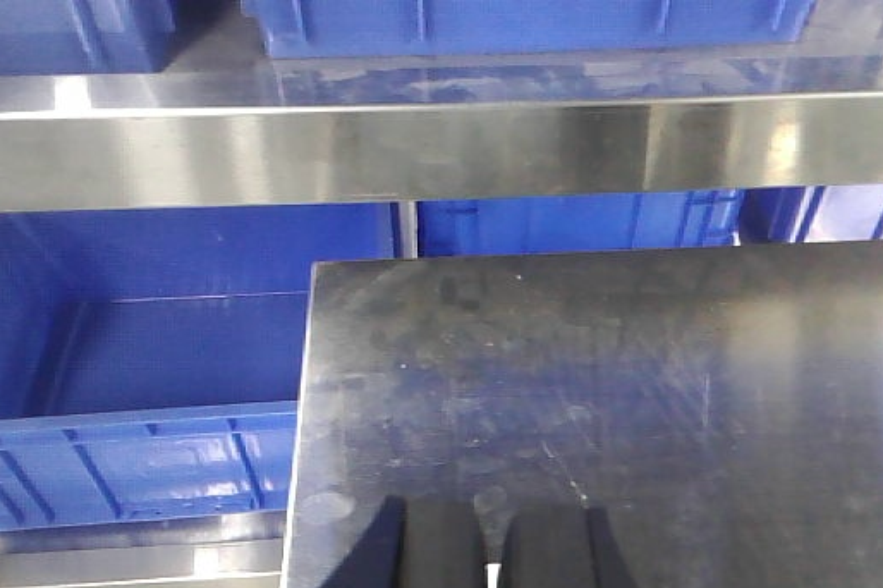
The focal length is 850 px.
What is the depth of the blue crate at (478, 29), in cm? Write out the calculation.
True size ≈ 30.2 cm
Edge pixels: (261, 29), (801, 29)
Apparent size = 801 - 261 = 540 px
Depth = focal length × true size / apparent size = 850 × 30.2 / 540 = 47.5 cm
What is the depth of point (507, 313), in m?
0.485
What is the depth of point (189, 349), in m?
1.013
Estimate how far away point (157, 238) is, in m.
0.995
